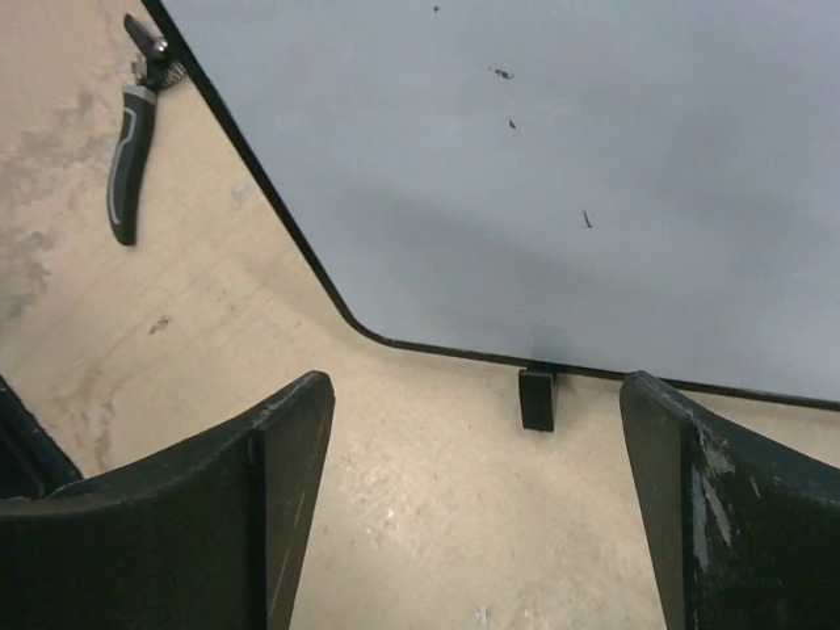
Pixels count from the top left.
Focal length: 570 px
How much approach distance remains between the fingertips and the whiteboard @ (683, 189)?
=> Approx. 0.039 m
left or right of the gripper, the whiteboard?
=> Right
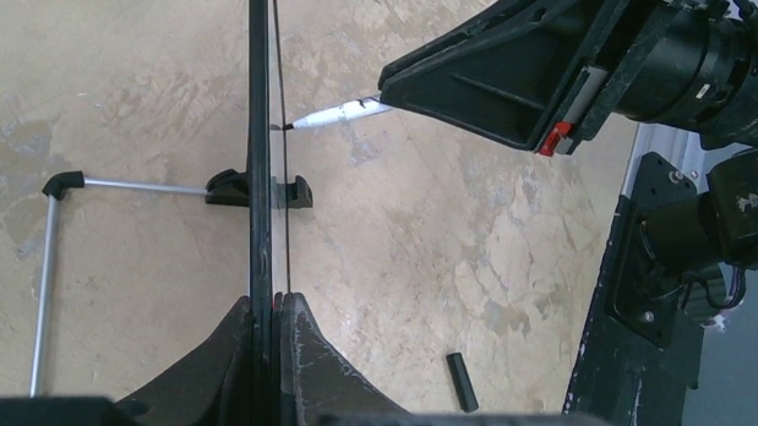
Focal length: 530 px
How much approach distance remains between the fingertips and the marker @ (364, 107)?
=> Approx. 0.150 m
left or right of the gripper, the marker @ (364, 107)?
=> Right
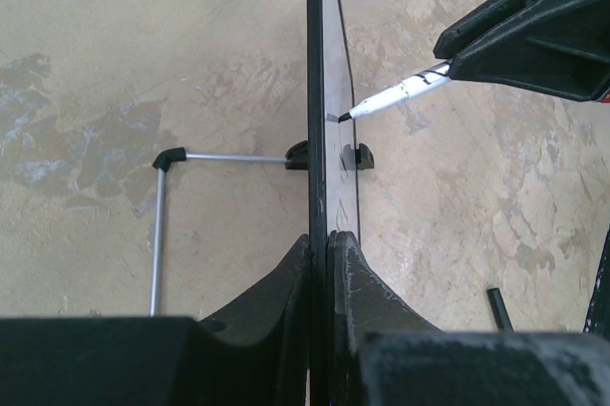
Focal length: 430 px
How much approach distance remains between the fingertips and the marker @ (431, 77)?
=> Approx. 0.083 m
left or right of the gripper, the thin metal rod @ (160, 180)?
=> Left
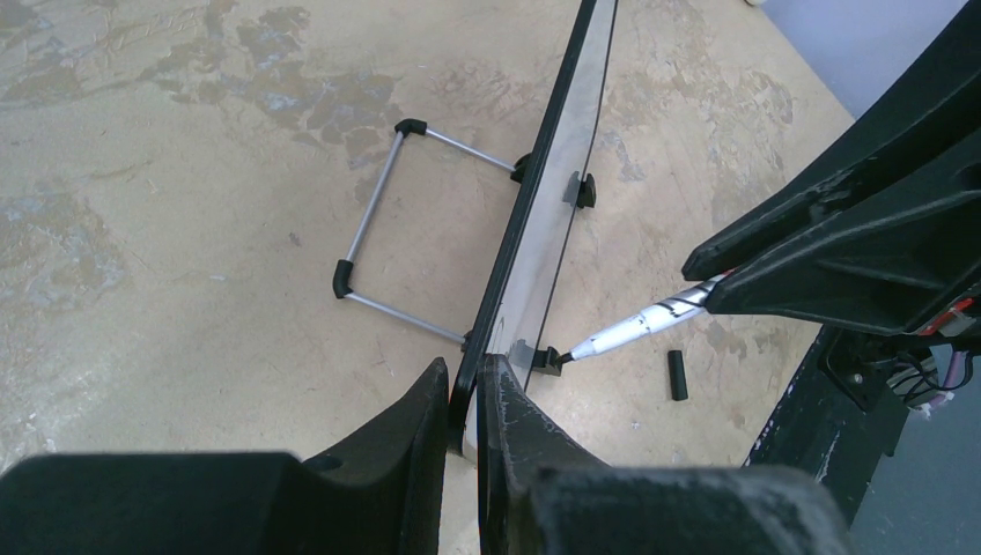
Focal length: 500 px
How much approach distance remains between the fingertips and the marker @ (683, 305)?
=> Approx. 0.026 m
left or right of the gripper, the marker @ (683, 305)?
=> Right
